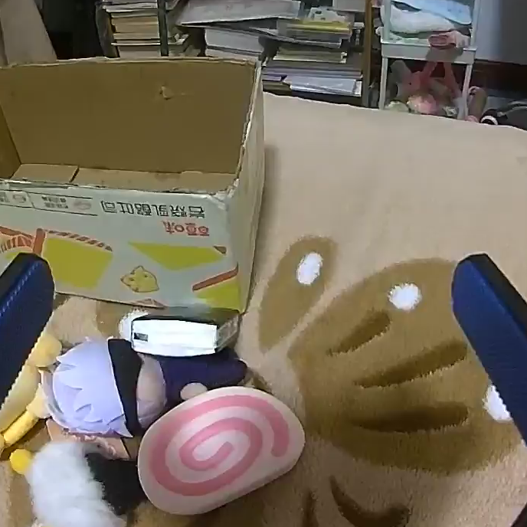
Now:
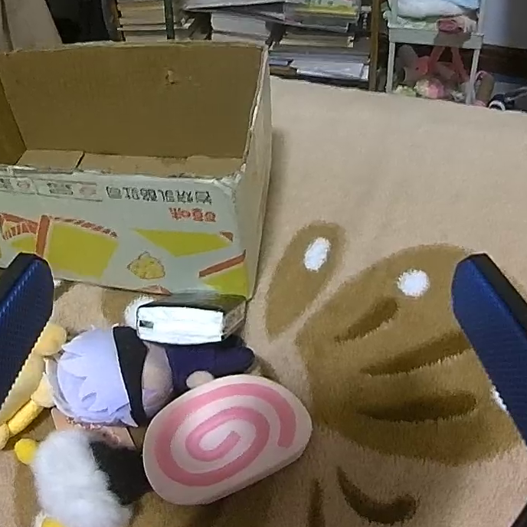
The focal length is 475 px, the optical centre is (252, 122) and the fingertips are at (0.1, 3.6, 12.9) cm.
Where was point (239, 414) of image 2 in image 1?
[233, 425]
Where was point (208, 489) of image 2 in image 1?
[203, 498]
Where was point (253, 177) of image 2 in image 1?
[246, 192]
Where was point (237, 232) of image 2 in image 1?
[230, 246]
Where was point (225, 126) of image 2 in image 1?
[218, 141]
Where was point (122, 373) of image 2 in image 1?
[117, 385]
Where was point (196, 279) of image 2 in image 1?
[189, 292]
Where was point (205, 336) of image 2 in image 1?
[199, 349]
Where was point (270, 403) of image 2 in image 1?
[264, 414]
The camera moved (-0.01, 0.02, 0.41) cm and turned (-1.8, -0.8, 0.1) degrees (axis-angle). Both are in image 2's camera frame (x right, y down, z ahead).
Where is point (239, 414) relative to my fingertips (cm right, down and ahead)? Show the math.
Match in image 1: (233, 425)
Lens distortion: too large to triangulate
Depth ≈ 18.7 cm
Right of the camera ≈ -0.6 cm
Down from the camera ≈ 13.4 cm
From the fingertips = (right, down, depth) − fingertips = (-0.6, 13.4, 18.7) − (0.1, 3.6, 12.9) = (-0.7, 9.8, 5.8) cm
Would closing now pinch that exact spot? no
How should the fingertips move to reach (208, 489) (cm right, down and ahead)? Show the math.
Match in image 1: (203, 498)
Lens distortion: too large to triangulate
Depth ≈ 16.1 cm
Right of the camera ≈ -1.9 cm
Down from the camera ≈ 16.1 cm
From the fingertips = (right, down, depth) − fingertips = (-1.9, 16.1, 16.1) − (0.1, 3.6, 12.9) = (-2.0, 12.5, 3.2) cm
Would closing now pinch that exact spot? no
